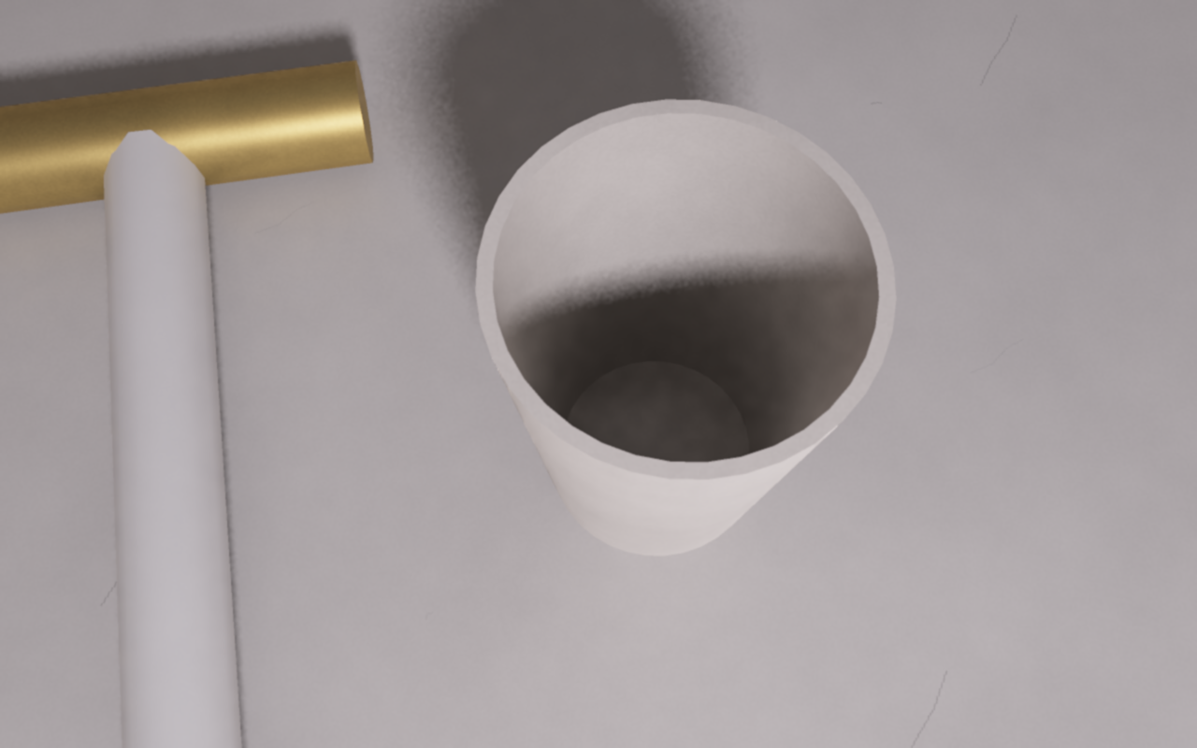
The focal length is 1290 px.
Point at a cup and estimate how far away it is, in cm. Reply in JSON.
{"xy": [681, 313], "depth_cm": 30.4}
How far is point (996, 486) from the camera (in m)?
0.319
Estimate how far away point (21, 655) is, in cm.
30.0
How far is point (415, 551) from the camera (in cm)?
31.1
